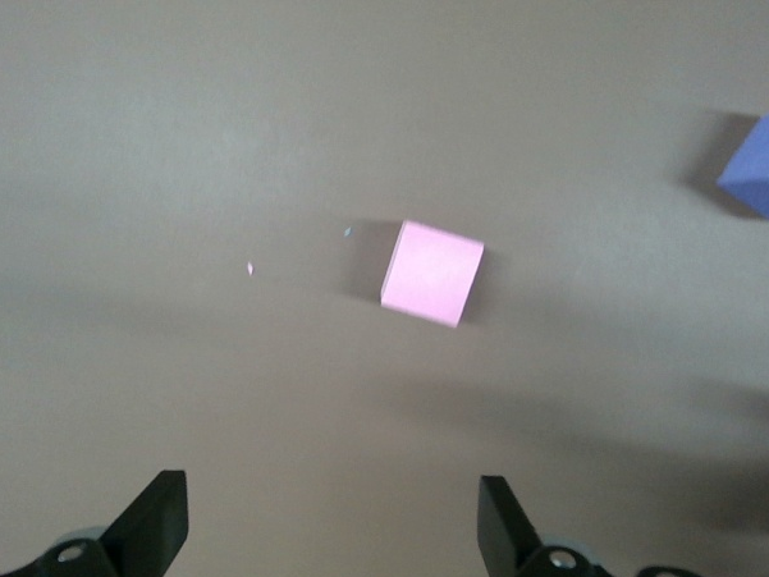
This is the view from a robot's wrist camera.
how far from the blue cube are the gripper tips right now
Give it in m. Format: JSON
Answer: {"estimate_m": 0.398}
